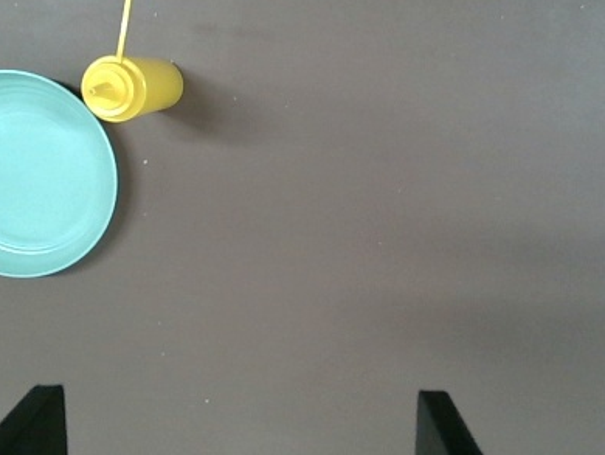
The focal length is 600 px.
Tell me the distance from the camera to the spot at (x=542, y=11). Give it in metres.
0.539 meters
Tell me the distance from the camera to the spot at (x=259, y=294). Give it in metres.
0.608 meters
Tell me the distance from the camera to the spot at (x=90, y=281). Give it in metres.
0.607 meters
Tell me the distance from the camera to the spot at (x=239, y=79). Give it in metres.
0.555 meters
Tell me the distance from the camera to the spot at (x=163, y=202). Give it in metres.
0.586 meters
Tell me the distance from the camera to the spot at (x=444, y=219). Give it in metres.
0.587 meters
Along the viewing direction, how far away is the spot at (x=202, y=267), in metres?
0.602 meters
